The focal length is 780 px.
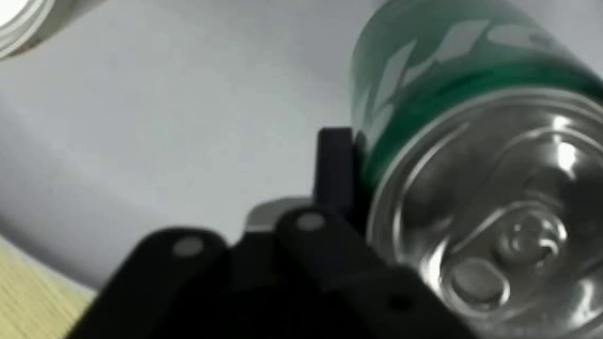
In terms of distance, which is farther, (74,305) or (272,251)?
(74,305)

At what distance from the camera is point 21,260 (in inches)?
10.83

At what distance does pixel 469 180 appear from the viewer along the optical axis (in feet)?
0.444

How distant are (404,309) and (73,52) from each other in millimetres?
188

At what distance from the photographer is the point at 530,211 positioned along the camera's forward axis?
0.137m

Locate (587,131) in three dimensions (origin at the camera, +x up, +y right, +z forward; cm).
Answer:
(0.7, 4.9, 13.1)

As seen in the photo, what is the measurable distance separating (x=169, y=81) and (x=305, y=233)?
14.6 cm

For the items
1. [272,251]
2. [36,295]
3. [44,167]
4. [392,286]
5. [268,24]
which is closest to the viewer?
[392,286]

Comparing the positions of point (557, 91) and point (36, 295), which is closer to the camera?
point (557, 91)

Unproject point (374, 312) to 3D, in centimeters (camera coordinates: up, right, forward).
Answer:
(-1.7, 0.9, 9.7)

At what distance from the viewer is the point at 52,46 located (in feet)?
0.835

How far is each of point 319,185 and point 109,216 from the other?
0.151 metres

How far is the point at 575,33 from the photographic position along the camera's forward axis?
24.1 centimetres

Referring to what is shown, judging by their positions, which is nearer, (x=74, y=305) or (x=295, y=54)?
(x=295, y=54)

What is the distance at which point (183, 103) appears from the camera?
26.0cm

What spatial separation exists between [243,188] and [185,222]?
2.4 cm

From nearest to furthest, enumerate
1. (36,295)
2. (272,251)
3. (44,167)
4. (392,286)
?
1. (392,286)
2. (272,251)
3. (44,167)
4. (36,295)

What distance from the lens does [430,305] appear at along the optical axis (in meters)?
0.098

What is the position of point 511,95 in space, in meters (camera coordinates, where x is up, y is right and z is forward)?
(0.012, 0.035, 0.130)

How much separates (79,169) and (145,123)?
2.8 cm

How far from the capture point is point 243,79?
255mm

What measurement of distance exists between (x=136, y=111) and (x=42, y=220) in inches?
1.93

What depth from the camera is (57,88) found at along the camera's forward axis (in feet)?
0.855
